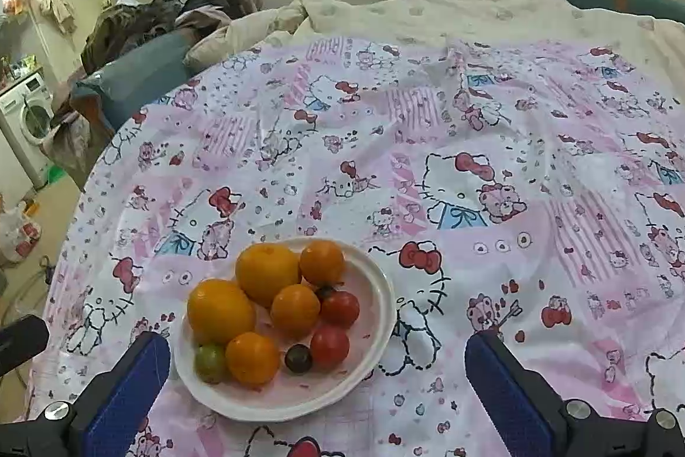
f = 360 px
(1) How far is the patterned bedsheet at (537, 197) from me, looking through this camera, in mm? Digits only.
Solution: 321
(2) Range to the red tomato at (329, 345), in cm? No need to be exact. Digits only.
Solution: 27
